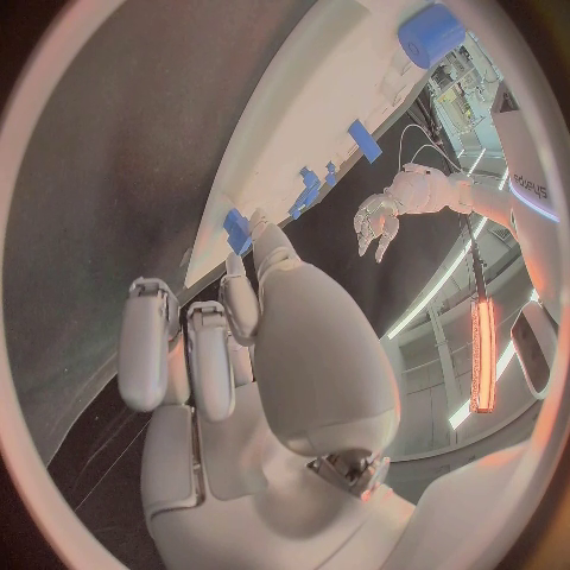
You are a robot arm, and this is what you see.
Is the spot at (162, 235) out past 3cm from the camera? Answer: yes
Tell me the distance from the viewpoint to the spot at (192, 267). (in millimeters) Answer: approx. 144mm
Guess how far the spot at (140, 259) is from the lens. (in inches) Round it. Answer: approx. 3in
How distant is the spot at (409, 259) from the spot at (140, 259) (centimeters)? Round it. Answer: approx. 144cm
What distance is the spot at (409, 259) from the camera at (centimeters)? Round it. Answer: approx. 100cm
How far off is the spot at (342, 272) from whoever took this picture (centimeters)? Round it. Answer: approx. 112cm
